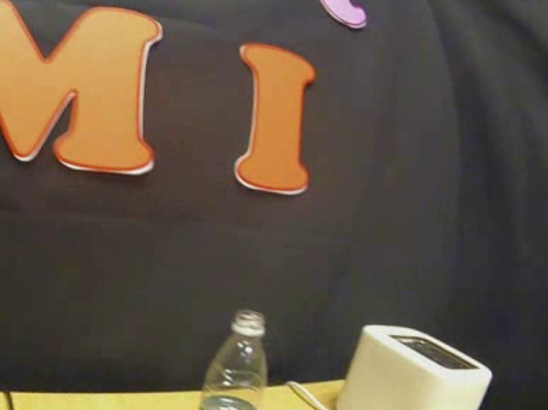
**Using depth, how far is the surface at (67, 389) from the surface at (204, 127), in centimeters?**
50.1 cm

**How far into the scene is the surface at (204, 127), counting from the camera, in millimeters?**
660 mm

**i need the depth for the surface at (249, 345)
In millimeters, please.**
412 mm

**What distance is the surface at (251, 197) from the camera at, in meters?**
0.696 m

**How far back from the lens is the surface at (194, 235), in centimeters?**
65.9 cm

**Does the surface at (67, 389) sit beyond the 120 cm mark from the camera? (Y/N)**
N

